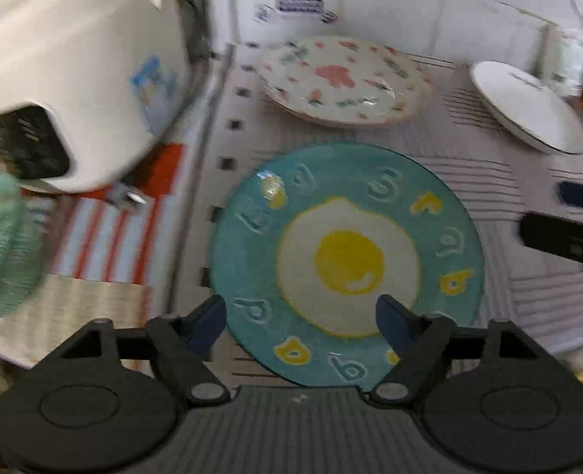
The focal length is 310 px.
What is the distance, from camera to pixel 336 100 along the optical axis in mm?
333

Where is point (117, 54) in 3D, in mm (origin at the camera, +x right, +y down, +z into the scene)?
(-139, -143, 191)

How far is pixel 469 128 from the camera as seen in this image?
1.056 ft

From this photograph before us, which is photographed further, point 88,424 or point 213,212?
point 213,212

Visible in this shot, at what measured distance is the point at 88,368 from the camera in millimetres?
62

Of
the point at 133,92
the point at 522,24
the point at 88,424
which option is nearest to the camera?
the point at 88,424

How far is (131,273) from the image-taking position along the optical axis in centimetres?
24.0

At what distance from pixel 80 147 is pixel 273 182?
0.170m

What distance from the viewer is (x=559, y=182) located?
28.1 centimetres

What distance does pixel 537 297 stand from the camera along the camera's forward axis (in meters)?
0.214

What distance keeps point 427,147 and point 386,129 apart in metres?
0.048

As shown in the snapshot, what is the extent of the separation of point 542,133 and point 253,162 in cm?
41.4

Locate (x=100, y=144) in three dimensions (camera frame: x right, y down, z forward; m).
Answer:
(-0.164, -0.078, 0.228)

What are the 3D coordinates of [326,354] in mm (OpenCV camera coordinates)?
(22, 75, 192)

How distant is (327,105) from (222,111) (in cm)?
11.7

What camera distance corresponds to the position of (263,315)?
0.205 m

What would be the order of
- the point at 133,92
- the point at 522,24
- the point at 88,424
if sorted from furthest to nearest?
the point at 522,24 → the point at 133,92 → the point at 88,424

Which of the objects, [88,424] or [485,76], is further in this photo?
[485,76]

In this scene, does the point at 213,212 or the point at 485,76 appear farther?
the point at 485,76

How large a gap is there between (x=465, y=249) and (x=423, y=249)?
34mm

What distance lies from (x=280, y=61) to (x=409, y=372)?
1.284 feet

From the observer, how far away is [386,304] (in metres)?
0.115

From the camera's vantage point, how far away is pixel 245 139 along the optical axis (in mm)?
305
